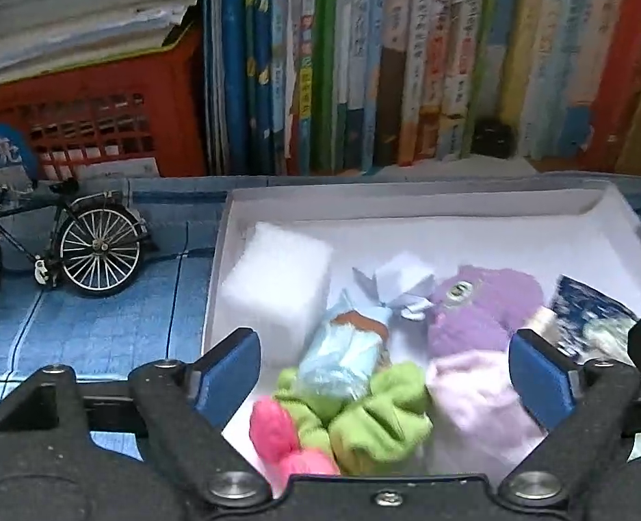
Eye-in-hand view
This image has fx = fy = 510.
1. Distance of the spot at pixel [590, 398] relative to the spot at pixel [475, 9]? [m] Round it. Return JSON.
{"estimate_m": 0.35}
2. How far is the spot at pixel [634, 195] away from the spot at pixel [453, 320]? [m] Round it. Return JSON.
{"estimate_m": 0.26}
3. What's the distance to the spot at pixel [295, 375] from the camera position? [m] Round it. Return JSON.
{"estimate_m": 0.26}
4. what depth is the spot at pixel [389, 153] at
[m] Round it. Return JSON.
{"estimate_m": 0.44}
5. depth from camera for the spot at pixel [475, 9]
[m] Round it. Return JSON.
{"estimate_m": 0.34}
